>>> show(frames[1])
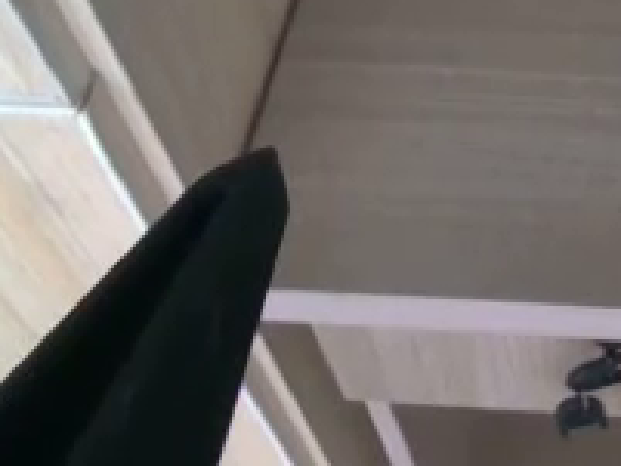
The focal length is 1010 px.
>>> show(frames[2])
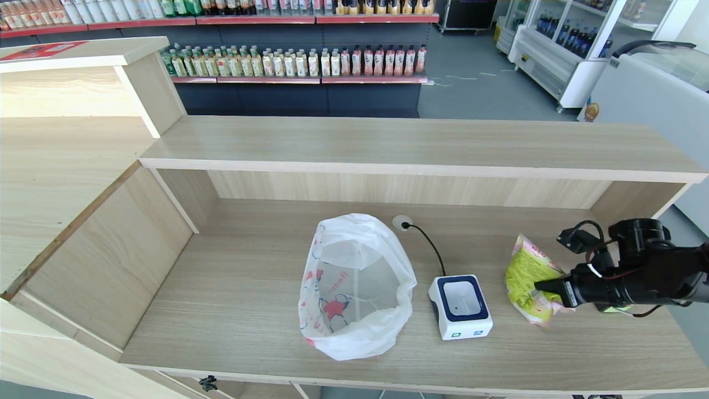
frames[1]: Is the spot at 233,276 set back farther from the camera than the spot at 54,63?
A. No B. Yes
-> A
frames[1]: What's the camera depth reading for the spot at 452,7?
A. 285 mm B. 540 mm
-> B
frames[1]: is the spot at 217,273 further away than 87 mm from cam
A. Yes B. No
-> A
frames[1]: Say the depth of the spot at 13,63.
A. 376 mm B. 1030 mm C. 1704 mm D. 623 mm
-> A
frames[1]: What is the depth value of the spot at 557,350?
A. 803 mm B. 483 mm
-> B
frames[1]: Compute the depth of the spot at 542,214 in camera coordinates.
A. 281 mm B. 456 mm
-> B
